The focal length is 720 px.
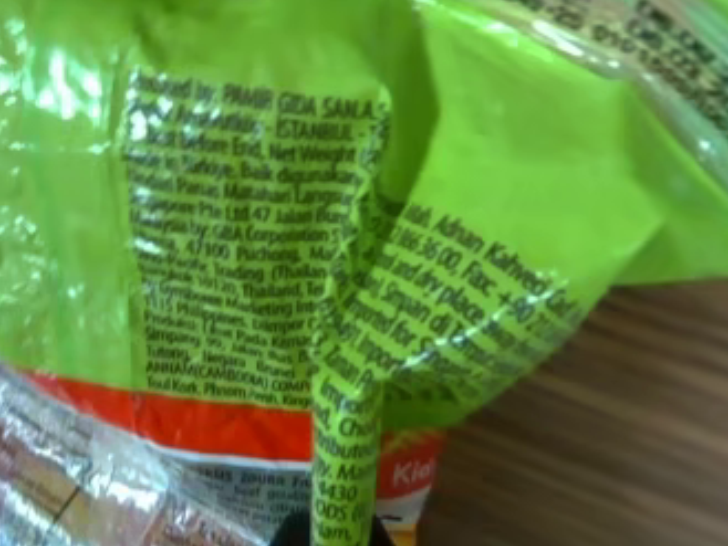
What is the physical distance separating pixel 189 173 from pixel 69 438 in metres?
0.058

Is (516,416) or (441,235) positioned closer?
(441,235)

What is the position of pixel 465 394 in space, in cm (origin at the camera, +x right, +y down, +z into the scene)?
(1.1, 1.3, 8.0)

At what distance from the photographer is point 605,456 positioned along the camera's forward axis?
0.095 m

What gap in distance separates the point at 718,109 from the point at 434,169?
0.031 meters

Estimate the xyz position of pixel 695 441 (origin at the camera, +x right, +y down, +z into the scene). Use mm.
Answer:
(41, 21, 91)

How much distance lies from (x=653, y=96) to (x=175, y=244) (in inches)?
2.13

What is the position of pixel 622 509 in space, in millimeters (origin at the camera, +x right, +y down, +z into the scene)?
(34, 31, 96)

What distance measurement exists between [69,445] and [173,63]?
0.220ft

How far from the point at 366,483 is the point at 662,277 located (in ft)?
0.139

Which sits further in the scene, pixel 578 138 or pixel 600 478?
pixel 600 478

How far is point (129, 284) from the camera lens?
0.273ft

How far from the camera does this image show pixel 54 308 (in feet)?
0.289

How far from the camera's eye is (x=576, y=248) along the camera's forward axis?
0.071m

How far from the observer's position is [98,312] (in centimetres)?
8.6

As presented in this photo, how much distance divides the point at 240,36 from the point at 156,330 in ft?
0.116

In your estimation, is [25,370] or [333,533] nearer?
[333,533]

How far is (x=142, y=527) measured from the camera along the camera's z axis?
0.353ft

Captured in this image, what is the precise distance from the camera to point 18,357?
0.303 feet

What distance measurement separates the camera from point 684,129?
7.8 cm

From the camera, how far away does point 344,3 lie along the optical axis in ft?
0.261
